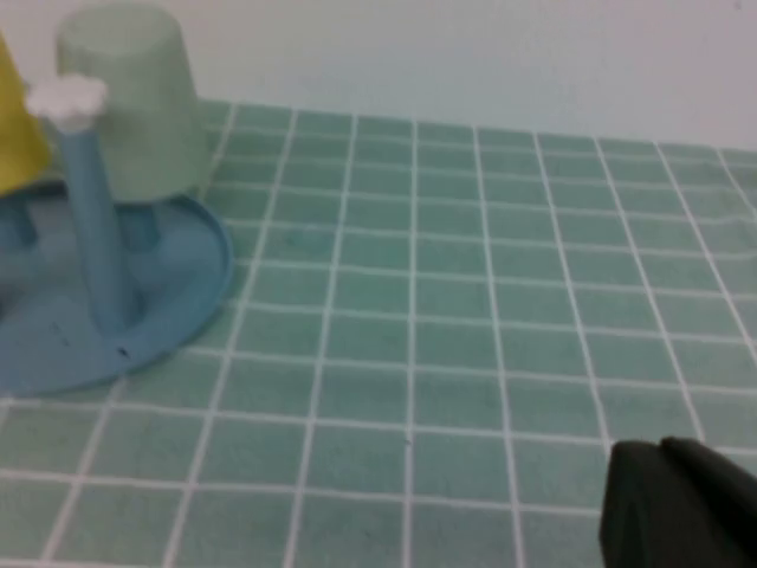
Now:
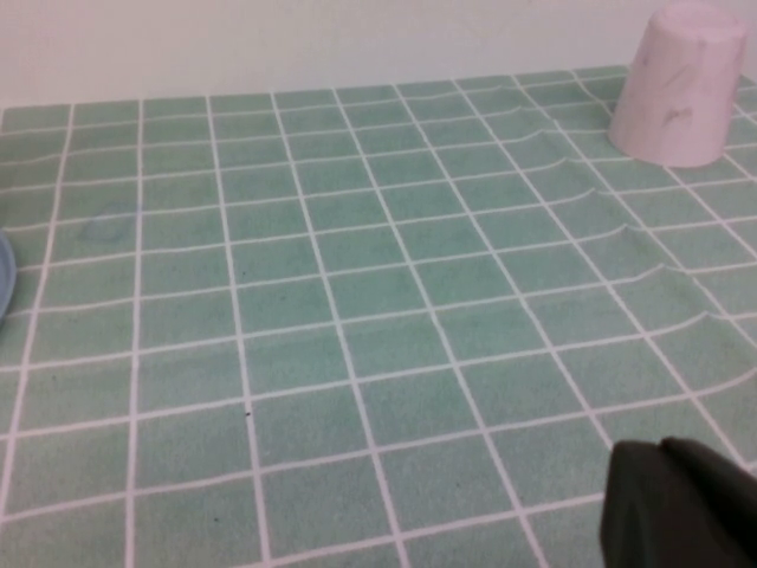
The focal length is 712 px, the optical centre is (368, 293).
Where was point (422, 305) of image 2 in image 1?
[585, 374]
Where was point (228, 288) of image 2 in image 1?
[407, 317]
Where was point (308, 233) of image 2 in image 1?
[487, 279]
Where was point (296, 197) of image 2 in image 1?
[482, 239]
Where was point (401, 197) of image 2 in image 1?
[582, 257]
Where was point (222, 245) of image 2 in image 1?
[408, 274]
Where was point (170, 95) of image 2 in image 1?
[382, 115]
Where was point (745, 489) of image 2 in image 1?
on the gripper
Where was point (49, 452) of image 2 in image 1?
[239, 434]
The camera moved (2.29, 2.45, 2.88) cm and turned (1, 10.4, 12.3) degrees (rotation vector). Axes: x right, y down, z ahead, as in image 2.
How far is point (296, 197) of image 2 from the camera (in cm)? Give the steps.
Same point in image 1: (482, 239)
Lens distortion: small
Without the rotation = (482, 239) rotated by (-1, -10.4, -12.3) degrees = (340, 243)
Disparity in y = 243 - 197 = 46 px
Pixels from centre = 243 - 293 = -50 px
Depth = (focal length * move down - pixels from centre * move ahead) / disparity = (712 * 2.45 - (-50) * 2.88) / 46 = (1744.4 - (-144)) / 46 = 1888.4 / 46 = 41.1 cm
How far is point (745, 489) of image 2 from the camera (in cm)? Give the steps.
Same point in image 1: it moves with the camera, so can't triangulate
Depth: about 9.5 cm
